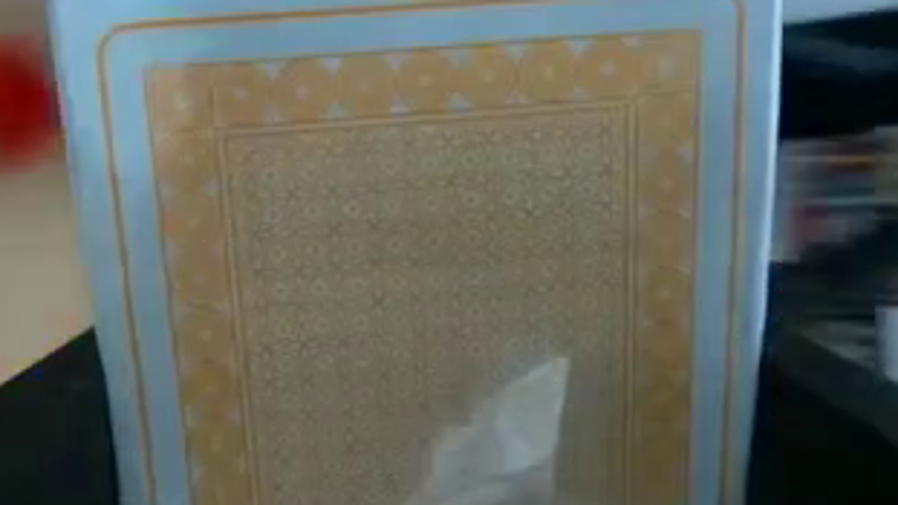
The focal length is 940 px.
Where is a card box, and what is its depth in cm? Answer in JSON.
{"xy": [414, 290], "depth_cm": 8.8}
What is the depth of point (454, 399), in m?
0.091
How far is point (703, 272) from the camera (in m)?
0.088
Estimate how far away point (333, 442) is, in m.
0.091
